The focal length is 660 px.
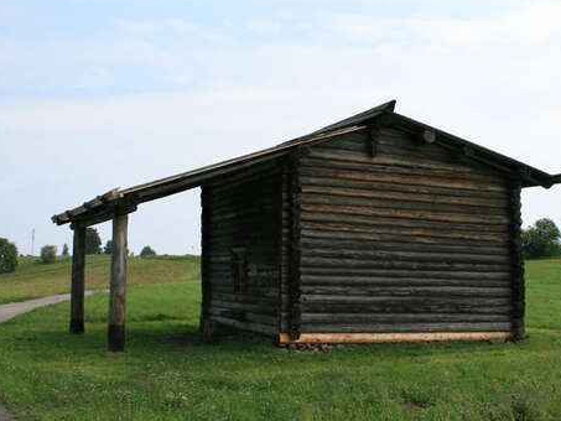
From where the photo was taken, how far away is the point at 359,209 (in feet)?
58.8

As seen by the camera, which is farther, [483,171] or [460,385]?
[483,171]

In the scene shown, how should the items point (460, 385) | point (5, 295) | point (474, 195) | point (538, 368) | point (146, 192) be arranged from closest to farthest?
point (460, 385)
point (538, 368)
point (146, 192)
point (474, 195)
point (5, 295)

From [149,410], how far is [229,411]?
1103 mm

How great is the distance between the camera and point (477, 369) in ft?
43.2

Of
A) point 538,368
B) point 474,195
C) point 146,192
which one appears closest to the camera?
point 538,368

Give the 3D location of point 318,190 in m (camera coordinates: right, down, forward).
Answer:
(1.03, -0.54, 17.43)

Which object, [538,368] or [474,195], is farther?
[474,195]

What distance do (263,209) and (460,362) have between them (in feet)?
22.4

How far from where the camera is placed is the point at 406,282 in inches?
719

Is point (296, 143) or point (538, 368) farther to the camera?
point (296, 143)

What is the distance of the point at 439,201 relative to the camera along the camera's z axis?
1890cm

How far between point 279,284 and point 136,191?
4.27m

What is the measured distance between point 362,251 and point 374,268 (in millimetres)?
586

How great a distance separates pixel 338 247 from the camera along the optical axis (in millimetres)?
17569

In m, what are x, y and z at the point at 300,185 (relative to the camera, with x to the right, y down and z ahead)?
(0.53, -0.66, 17.23)

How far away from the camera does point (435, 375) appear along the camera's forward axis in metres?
12.3

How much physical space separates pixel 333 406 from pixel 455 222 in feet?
35.5

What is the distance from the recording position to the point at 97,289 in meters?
66.4

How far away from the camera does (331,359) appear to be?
15.3 meters

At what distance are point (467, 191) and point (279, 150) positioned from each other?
244 inches

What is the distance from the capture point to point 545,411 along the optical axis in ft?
26.9

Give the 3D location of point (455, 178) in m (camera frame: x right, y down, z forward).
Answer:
(5.15, -0.93, 19.17)
